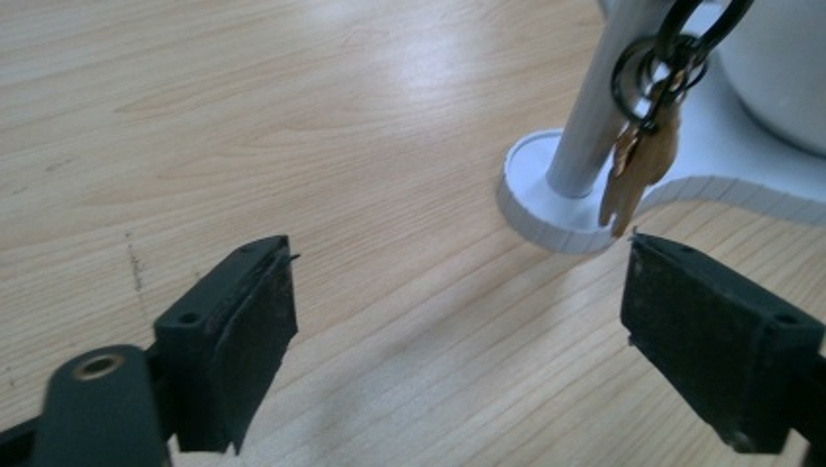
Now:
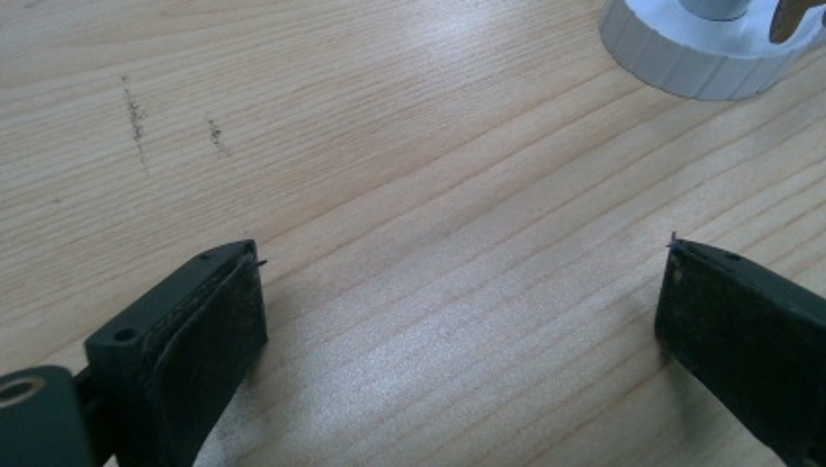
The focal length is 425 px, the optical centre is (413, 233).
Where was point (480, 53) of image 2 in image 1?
[406, 214]
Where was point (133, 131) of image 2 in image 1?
[135, 282]
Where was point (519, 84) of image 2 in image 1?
[433, 241]
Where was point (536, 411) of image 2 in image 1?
out of view
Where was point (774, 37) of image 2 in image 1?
[600, 222]
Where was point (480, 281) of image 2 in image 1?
[397, 405]
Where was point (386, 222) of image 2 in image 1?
[330, 359]
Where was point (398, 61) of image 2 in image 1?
[344, 221]
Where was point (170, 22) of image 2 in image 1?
[165, 184]
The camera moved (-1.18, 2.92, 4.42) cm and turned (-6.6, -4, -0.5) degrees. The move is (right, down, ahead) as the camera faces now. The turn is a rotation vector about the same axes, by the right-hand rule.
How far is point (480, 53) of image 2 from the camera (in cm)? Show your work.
Match in image 1: (406, 214)
Lens distortion: small
Corrected for the turn = (406, 214) rotated by (6.6, 4, 0.5) degrees = (436, 164)
Shift in y = 164 - 53 = 111 px
Pixels from centre = 164 - 233 = -69 px
Depth = (focal length * move down - pixels from centre * move ahead) / shift = (425 * 2.92 - (-69) * 4.42) / 111 = (1241 - (-304.98)) / 111 = 1545.98 / 111 = 13.9 cm
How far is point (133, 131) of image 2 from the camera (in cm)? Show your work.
Match in image 1: (135, 282)
Lens distortion: small
Corrected for the turn = (135, 282) rotated by (6.6, 4, 0.5) degrees = (177, 230)
Shift in y = 230 - 131 = 99 px
Pixels from centre = 230 - 233 = -3 px
Depth = (focal length * move down - pixels from centre * move ahead) / shift = (425 * 2.92 - (-3) * 4.42) / 99 = (1241 - (-13.26)) / 99 = 1254.26 / 99 = 12.7 cm
